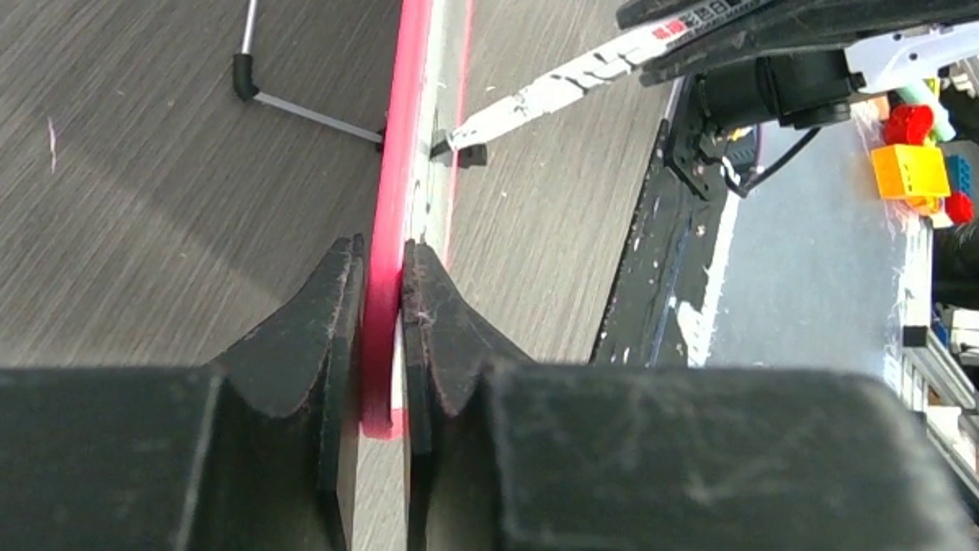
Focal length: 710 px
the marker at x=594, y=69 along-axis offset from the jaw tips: 59 mm
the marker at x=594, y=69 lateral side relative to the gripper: Right
